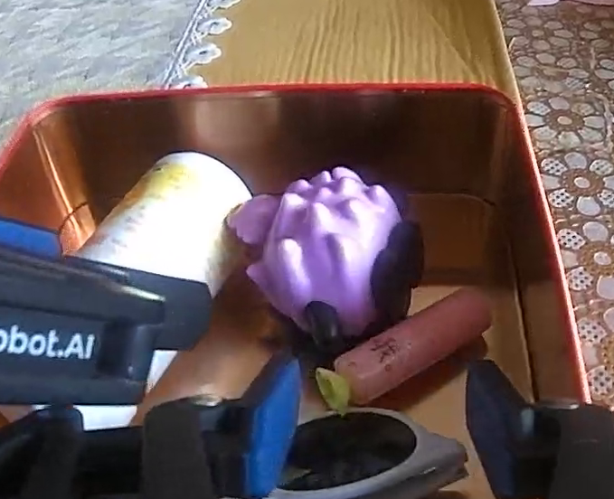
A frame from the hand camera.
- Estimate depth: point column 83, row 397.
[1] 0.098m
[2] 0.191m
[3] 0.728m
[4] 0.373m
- [1]
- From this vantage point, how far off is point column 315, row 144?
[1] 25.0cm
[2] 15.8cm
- [1]
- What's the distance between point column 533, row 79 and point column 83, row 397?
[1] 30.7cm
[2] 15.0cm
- [1]
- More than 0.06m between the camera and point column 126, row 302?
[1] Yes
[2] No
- [1]
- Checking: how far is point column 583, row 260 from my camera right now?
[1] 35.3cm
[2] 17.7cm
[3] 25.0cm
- [3]
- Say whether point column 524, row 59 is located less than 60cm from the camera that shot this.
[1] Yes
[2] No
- [1]
